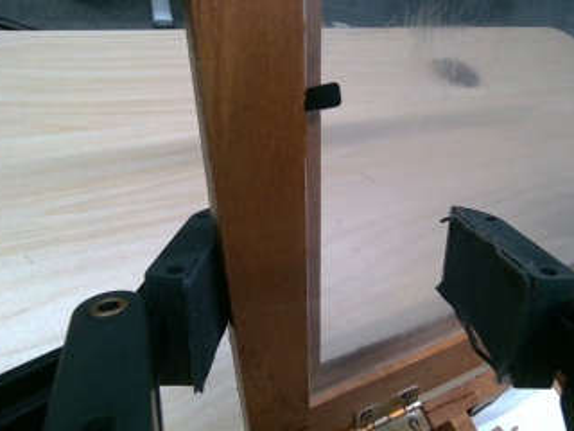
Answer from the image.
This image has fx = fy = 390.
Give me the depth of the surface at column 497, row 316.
2.8 inches

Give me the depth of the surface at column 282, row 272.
2.9 inches

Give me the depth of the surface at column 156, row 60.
11.8 inches

